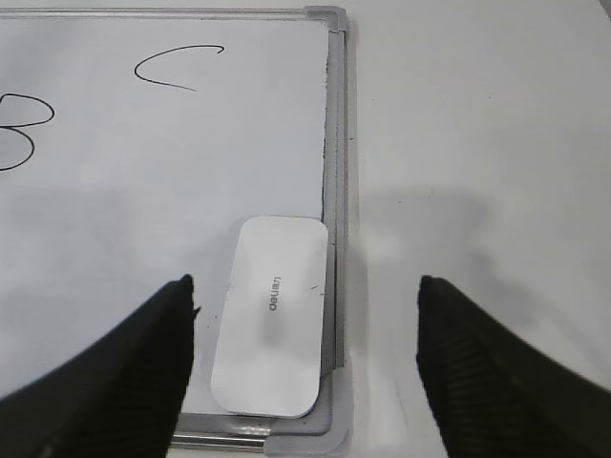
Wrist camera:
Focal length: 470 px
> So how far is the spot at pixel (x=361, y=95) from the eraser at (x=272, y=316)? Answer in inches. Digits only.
10.4
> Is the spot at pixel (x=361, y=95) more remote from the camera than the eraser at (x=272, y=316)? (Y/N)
Y.
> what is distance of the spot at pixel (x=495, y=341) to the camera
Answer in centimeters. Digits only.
8.7
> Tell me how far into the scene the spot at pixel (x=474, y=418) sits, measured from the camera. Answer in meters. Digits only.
0.086
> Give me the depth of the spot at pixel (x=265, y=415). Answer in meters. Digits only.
0.264
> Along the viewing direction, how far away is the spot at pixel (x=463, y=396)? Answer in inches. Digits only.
3.6
